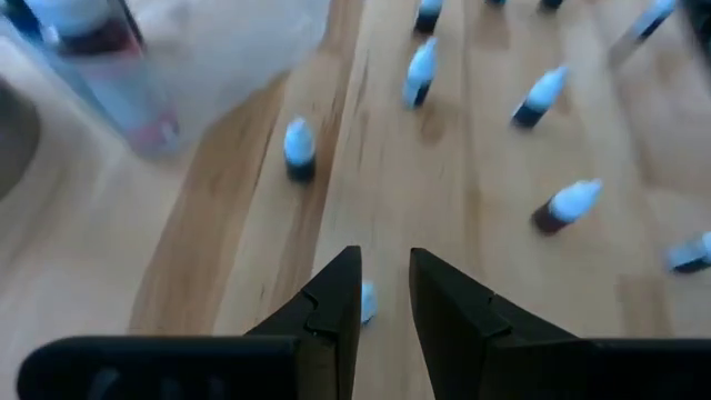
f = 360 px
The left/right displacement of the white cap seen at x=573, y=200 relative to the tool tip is 11.2 centimetres right.
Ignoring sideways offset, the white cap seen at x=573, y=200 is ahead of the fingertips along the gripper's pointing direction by 9.5 centimetres.
